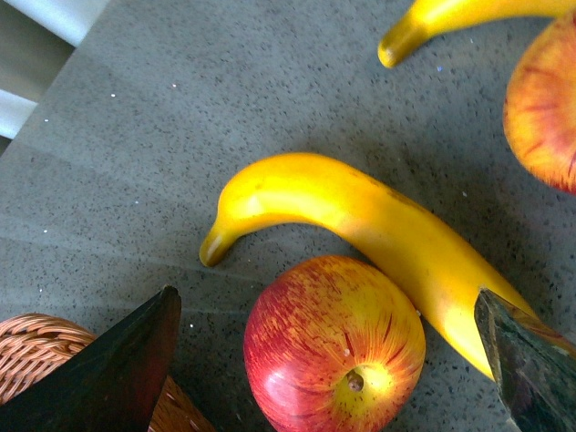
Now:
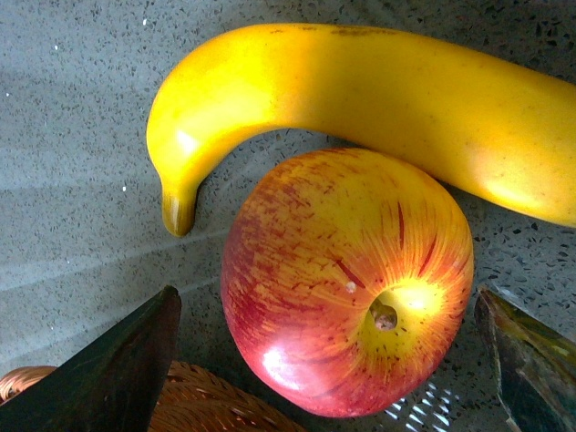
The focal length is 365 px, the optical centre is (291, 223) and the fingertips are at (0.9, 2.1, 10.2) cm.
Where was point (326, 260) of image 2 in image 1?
[339, 330]
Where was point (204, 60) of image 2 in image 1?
[297, 165]
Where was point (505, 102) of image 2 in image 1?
[472, 282]
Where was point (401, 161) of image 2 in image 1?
[399, 288]
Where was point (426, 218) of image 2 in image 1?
[403, 330]
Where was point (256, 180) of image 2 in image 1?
[286, 252]
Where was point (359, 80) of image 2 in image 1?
[393, 229]
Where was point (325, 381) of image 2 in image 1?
[304, 407]
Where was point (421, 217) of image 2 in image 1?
[401, 328]
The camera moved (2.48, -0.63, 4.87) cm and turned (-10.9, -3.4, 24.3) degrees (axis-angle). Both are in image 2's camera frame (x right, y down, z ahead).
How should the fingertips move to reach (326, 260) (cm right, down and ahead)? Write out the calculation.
In image 1: (339, 330)
Lens distortion: small
With the camera's turn undone = (339, 330) rotated by (10.9, 3.4, -24.3) degrees = (384, 228)
Parallax in x = 384 − 326 = 58 px
Pixels from centre = 384 − 291 = 93 px
Depth = (focal length × move right − pixels from centre × move ahead) ÷ parallax = (365 × 2.48 − 93 × 4.87) ÷ 58 = (905.2 − 452.91) ÷ 58 = 452.29 ÷ 58 = 7.8 cm
Right of the camera = (x − centre x) × depth ÷ focal length = (326 − 291) × 7.8 ÷ 365 = 0.7 cm
Down from the camera = (y − centre y) × depth ÷ focal length = (260 − 223) × 7.8 ÷ 365 = 0.8 cm
From the fingertips = (right, down, depth) − fingertips = (0.7, 0.8, 7.8) − (0.9, 2.1, 10.2) = (-0.2, -1.3, -2.4) cm
Between the fingers? no
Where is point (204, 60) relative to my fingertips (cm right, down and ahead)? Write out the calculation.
In image 1: (297, 165)
Lens distortion: small
With the camera's turn undone = (297, 165) rotated by (10.9, 3.4, -24.3) degrees = (278, 91)
Parallax in x = 278 − 204 = 74 px
Pixels from centre = 278 − 291 = -13 px
Depth = (focal length × move right − pixels from centre × move ahead) ÷ parallax = (365 × 2.48 − (-13) × 4.87) ÷ 74 = (905.2 − (-63.31)) ÷ 74 = 968.51 ÷ 74 = 13.1 cm
Right of the camera = (x − centre x) × depth ÷ focal length = (204 − 291) × 13.1 ÷ 365 = -3.1 cm
Down from the camera = (y − centre y) × depth ÷ focal length = (60 − 223) × 13.1 ÷ 365 = -5.9 cm
From the fingertips = (right, down, depth) − fingertips = (-3.1, -5.9, 13.1) − (0.9, 2.1, 10.2) = (-4.0, -8.0, 2.9) cm
Between the fingers? no
